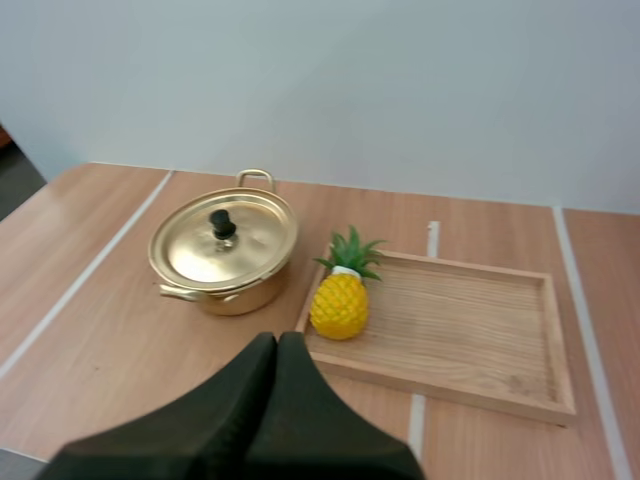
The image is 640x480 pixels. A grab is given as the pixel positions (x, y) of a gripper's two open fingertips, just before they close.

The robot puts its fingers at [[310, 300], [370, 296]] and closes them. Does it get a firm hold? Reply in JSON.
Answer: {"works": true}

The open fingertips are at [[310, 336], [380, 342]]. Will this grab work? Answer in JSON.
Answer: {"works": false, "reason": "slips"}

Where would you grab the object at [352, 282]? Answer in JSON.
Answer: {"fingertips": [[309, 288], [381, 294]]}

